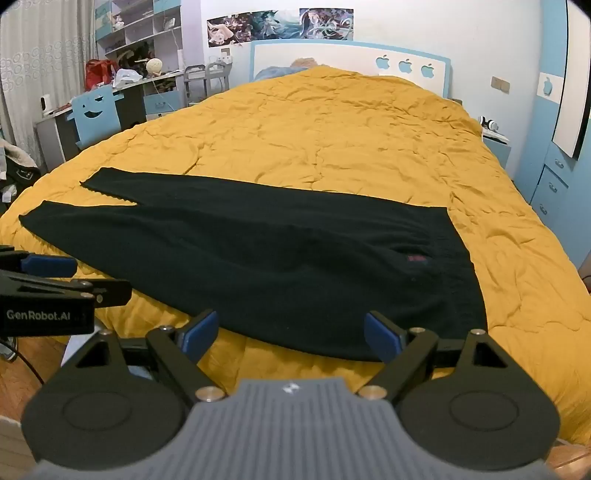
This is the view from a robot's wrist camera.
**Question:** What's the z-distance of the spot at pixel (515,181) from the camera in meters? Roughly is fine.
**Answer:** The estimated depth of the spot at pixel (515,181) from the camera is 1.8 m.

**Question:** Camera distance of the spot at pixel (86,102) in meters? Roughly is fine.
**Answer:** By my estimate, the spot at pixel (86,102) is 1.4 m from the camera.

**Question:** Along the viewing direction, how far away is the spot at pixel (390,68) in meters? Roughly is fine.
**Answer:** Looking through the camera, the spot at pixel (390,68) is about 1.6 m away.

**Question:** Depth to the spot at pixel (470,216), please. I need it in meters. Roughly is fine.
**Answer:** The estimated depth of the spot at pixel (470,216) from the camera is 0.5 m.

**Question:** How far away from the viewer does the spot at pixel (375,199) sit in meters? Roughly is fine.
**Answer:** Along the camera's viewing axis, the spot at pixel (375,199) is 0.5 m out.

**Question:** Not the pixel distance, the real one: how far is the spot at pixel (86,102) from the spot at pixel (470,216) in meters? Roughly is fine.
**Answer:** The real-world distance between the spot at pixel (86,102) and the spot at pixel (470,216) is approximately 2.4 m.

